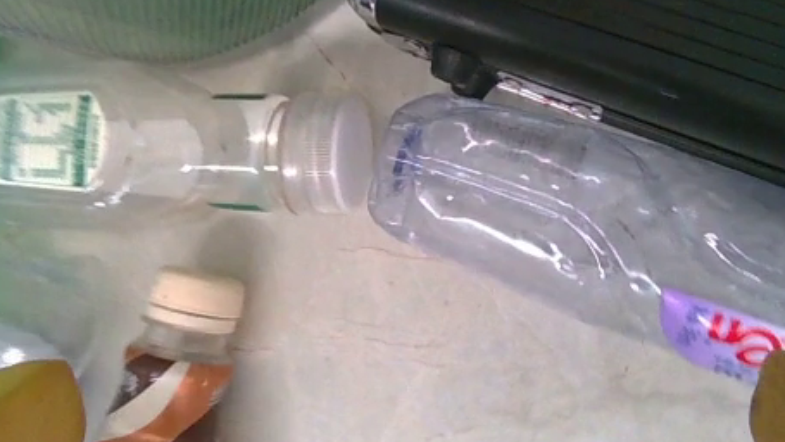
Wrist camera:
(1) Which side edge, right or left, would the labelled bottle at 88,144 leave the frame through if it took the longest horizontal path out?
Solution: Right
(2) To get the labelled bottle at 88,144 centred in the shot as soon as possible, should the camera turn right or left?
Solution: Left
